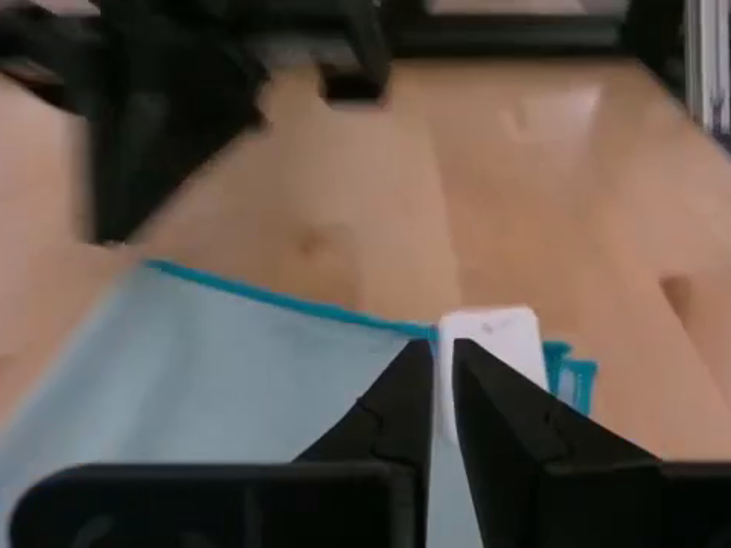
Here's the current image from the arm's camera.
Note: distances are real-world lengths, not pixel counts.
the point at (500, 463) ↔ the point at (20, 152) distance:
14.5 in.
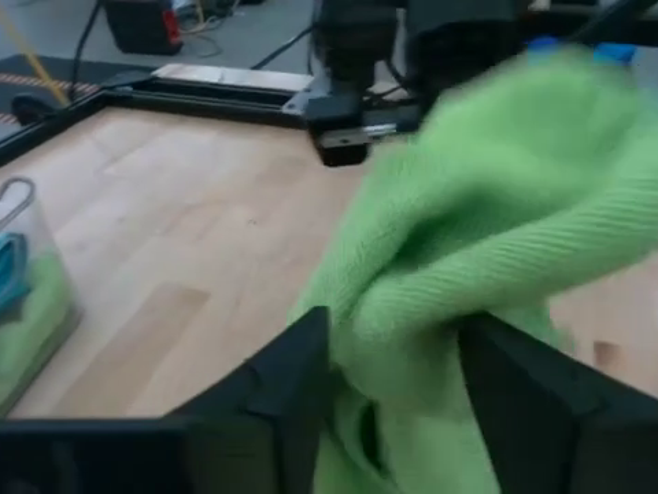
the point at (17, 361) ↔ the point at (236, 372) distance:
11.3 in.
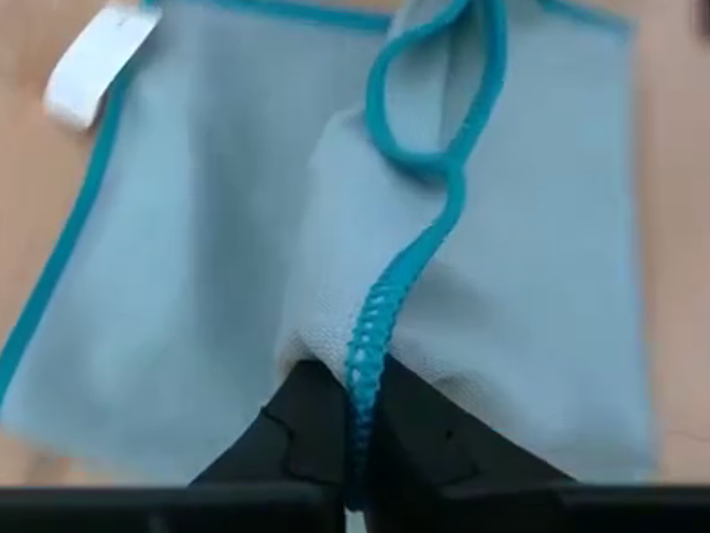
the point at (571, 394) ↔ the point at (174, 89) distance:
7.0 in.
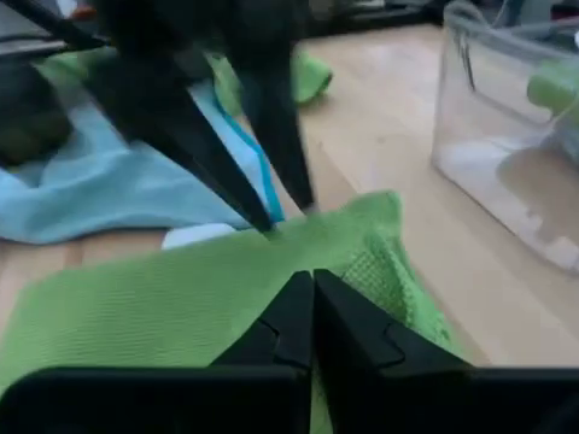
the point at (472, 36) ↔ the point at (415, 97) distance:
6.7 in.
